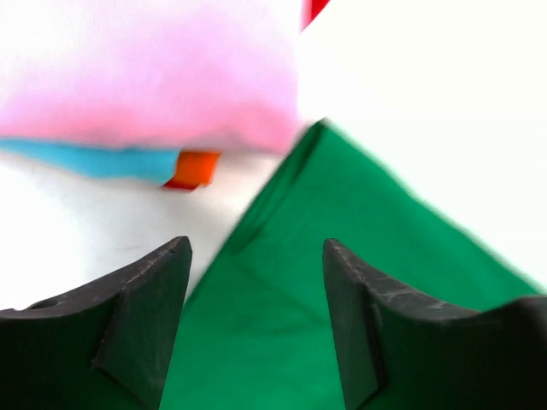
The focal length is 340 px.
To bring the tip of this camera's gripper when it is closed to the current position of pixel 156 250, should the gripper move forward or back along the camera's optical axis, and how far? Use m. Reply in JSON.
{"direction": "back", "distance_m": 0.026}

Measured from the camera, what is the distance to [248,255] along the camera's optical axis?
0.772ft

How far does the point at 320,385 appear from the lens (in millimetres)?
232

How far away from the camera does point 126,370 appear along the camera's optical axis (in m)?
0.083

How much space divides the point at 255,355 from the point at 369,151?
172 millimetres

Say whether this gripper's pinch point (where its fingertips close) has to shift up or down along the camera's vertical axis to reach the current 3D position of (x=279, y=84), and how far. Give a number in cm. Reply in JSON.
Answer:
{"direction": "up", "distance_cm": 7.6}

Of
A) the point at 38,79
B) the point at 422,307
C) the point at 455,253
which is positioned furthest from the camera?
the point at 455,253

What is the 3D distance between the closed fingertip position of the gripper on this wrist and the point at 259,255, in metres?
0.088

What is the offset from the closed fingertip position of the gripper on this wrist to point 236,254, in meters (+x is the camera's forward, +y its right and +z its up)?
(0.085, -0.016, -0.016)

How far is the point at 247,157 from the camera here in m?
0.245

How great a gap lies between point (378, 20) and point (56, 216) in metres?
0.289

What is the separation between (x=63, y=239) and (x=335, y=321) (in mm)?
191

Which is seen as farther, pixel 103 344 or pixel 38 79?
pixel 38 79

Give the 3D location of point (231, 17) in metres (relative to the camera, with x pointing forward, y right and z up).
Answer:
(0.151, -0.016, 0.087)

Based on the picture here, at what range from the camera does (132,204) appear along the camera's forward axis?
0.753ft

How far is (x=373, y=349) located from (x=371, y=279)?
0.079ft

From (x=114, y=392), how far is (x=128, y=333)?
13mm

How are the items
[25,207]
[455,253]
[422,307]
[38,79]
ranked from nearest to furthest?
[422,307], [38,79], [25,207], [455,253]

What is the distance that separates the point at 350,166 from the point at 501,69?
0.167 meters

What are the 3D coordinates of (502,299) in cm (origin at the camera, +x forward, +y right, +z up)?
(25.7, 18.2, -7.1)

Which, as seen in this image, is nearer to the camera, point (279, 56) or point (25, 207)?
point (279, 56)

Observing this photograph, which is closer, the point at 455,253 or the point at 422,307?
the point at 422,307

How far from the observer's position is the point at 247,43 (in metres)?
0.154

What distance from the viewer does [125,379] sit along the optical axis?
83 mm

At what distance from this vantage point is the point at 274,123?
0.551 ft

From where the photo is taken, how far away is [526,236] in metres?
0.269

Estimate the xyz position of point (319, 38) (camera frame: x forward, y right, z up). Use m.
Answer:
(0.266, 0.042, 0.135)
